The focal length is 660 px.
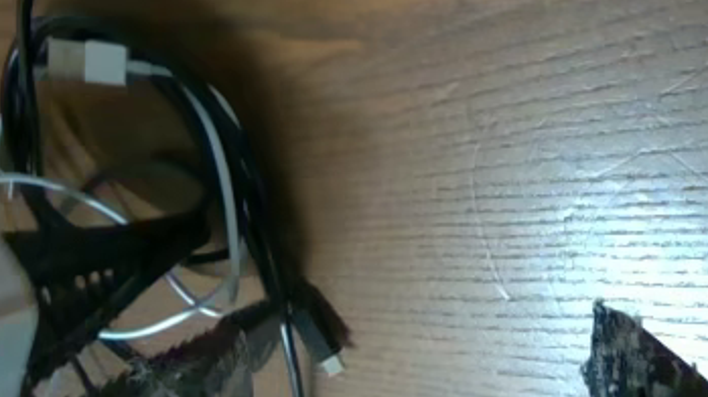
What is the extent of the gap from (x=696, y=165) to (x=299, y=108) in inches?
4.73

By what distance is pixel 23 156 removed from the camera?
0.288 meters

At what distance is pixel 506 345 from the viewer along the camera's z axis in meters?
0.205

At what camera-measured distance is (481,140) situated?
0.182 meters

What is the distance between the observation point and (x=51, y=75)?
11.09 inches

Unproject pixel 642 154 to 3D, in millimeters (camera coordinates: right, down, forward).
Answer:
(72, -11, 159)

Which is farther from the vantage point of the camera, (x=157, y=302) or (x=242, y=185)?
(x=157, y=302)

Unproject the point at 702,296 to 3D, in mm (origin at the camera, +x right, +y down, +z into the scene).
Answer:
(90, 25, 164)

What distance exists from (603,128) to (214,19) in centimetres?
13.2

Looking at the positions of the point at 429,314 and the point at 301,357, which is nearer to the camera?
the point at 429,314

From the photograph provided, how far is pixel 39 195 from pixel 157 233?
0.094 m

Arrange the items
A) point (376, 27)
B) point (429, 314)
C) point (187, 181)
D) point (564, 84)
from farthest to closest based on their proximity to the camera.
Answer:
point (187, 181)
point (429, 314)
point (376, 27)
point (564, 84)

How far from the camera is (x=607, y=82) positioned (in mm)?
157

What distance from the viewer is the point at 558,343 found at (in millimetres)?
194

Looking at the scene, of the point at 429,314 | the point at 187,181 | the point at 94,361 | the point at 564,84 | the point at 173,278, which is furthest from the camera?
the point at 94,361

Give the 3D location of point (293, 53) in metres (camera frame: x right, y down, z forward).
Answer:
(-0.019, -0.046, 0.207)

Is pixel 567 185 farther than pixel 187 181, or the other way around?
pixel 187 181

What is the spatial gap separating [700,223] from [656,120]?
1.12 inches

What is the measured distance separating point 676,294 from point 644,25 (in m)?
0.071

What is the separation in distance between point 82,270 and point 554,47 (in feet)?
0.517

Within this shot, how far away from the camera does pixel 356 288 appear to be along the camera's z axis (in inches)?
9.11

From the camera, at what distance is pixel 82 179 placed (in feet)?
0.978

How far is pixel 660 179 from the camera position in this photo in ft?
0.521
